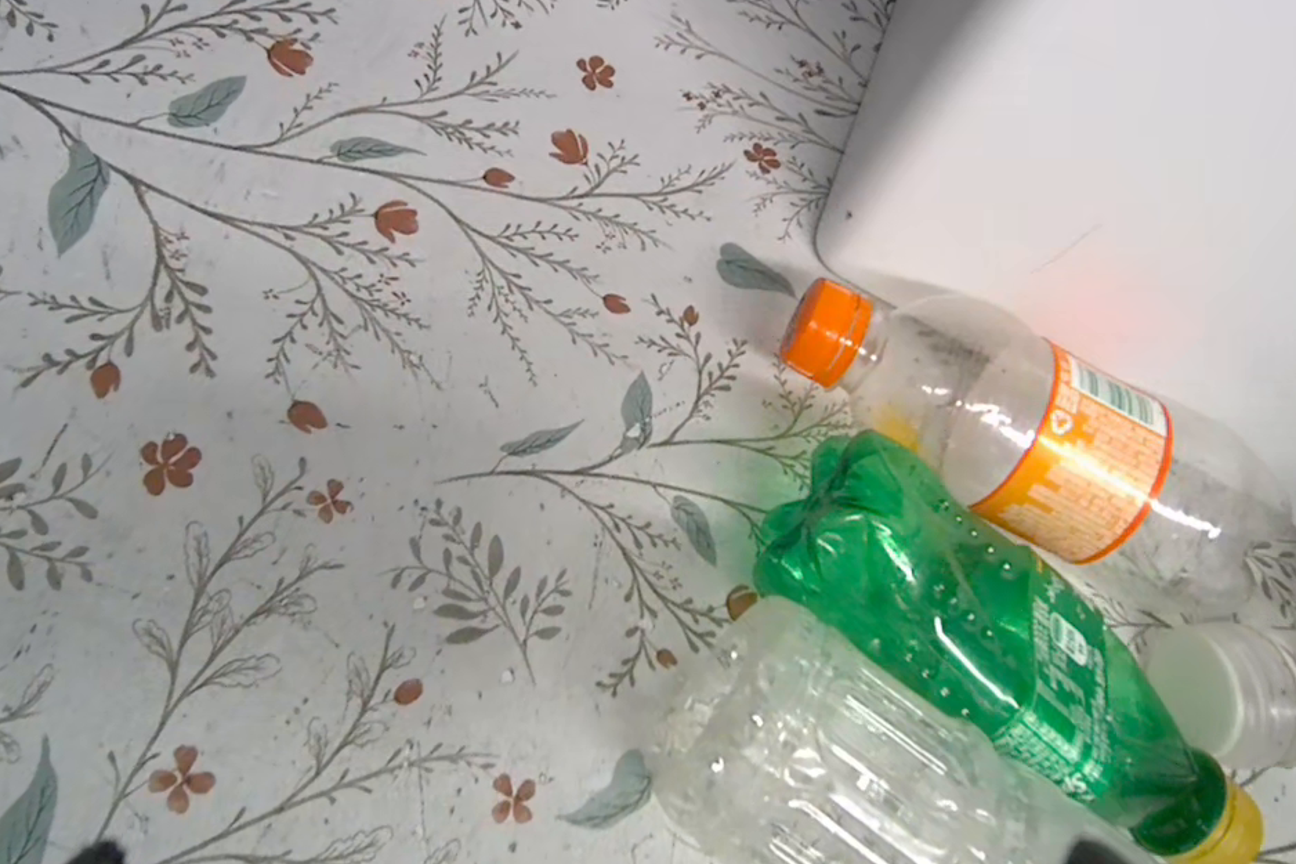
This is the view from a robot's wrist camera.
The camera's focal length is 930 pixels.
The orange-capped bottle at [1097, 469] lands on which side, left or right, if the image is flipped top-to-bottom?
right

Suppose the gripper picks items starting from the bottom of the frame and working up. Which of the green bottle at [949, 602] or the orange-capped bottle at [1097, 469] does it pick second?
the orange-capped bottle

